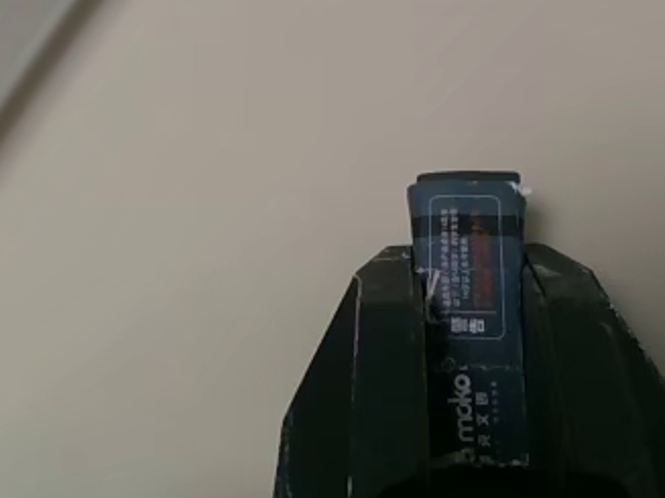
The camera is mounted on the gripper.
The distance from the camera to the point at column 385, row 76 minus the distance to the point at column 527, row 411 comes out to 27 mm.
The z-distance from the camera to the point at column 273, row 196 is 123 mm.
The estimated depth of the point at column 64, row 368 from the camera is 119 mm.
In camera coordinates, the point at column 572, row 210 has a depth of 119 mm.
By my estimate, the point at column 118, row 255 is 123 mm from the camera.
The distance between the lens and the point at column 167, row 212 is 124 mm.
